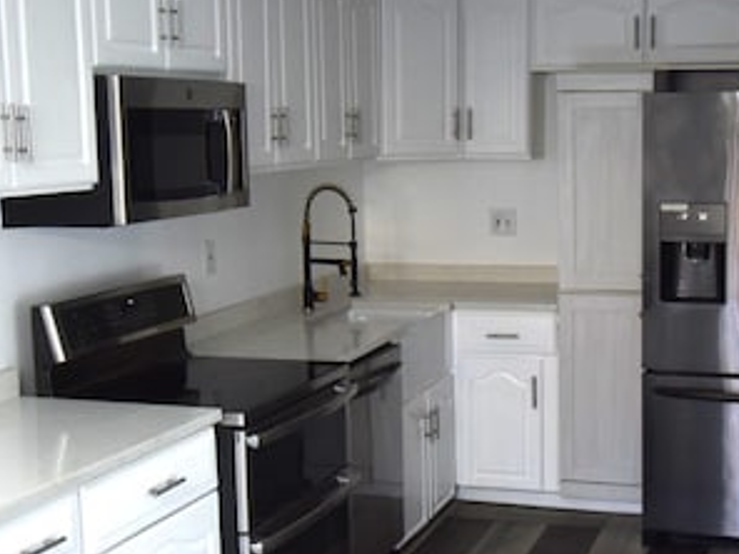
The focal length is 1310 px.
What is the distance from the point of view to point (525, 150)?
538 cm

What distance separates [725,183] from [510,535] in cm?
157

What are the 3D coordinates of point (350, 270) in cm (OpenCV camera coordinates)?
(-8, -3, 549)

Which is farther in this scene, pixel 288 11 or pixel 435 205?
pixel 435 205

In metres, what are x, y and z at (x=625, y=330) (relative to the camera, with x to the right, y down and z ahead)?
(0.99, 0.21, 4.99)

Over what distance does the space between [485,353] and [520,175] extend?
94 cm

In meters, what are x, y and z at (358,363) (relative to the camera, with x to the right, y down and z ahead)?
(-0.03, 0.27, 4.13)

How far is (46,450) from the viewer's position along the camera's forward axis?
9.57ft

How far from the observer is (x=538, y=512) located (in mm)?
5227

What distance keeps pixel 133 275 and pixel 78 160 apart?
0.89m

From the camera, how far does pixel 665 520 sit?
4.72 metres

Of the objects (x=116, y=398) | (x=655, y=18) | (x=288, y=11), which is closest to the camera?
(x=116, y=398)

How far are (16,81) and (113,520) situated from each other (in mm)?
1005

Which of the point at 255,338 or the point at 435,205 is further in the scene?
the point at 435,205

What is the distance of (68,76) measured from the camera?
126 inches

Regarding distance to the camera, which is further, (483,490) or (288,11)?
(483,490)

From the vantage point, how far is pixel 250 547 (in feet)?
11.0

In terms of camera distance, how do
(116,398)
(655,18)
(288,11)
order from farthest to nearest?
(655,18) > (288,11) > (116,398)

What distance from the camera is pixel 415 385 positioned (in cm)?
477

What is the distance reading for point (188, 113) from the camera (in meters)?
3.67

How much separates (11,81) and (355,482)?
1.67m

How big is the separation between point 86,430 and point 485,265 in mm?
2978

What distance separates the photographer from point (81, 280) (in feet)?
12.6
